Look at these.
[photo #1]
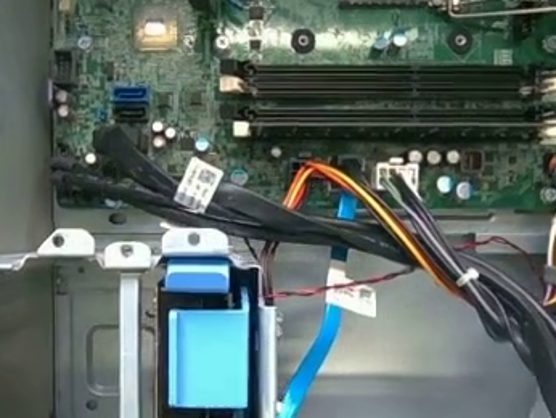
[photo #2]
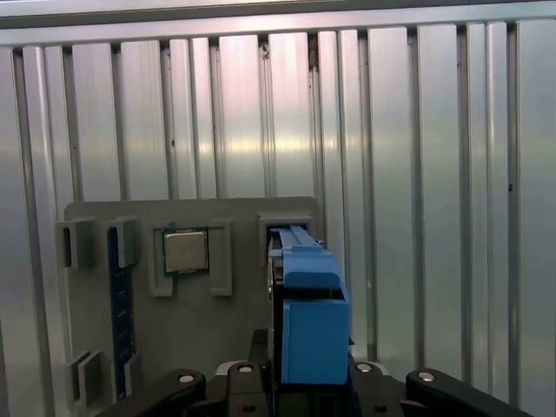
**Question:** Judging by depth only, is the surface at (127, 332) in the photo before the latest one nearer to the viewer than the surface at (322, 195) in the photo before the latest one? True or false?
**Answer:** true

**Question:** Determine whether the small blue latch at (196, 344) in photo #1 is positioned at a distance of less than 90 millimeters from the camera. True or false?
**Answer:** false

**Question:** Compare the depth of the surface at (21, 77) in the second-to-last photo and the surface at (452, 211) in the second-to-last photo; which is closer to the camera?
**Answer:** Should be the surface at (21, 77) in the second-to-last photo.

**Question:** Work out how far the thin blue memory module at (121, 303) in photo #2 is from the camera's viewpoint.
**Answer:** The camera is 266 millimeters from the thin blue memory module at (121, 303) in photo #2.

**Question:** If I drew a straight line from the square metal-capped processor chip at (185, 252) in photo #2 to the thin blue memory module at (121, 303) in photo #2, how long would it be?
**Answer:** ~64 millimeters

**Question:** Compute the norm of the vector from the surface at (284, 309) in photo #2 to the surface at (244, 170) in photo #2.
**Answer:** The distance is about 188 millimeters.

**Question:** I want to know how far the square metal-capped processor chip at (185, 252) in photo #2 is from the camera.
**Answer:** 269 millimeters or so.

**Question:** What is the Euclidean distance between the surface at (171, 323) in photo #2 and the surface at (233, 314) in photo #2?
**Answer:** About 51 millimeters apart.

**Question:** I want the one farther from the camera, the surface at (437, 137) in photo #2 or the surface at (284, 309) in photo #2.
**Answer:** The surface at (437, 137) in photo #2 is the farther one.

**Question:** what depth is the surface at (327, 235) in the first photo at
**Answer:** I'd say 254 millimeters.

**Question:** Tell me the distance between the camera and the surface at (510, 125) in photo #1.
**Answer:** The surface at (510, 125) in photo #1 sits about 287 millimeters away.

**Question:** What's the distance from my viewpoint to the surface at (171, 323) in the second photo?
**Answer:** It's roughly 282 millimeters from the lens.

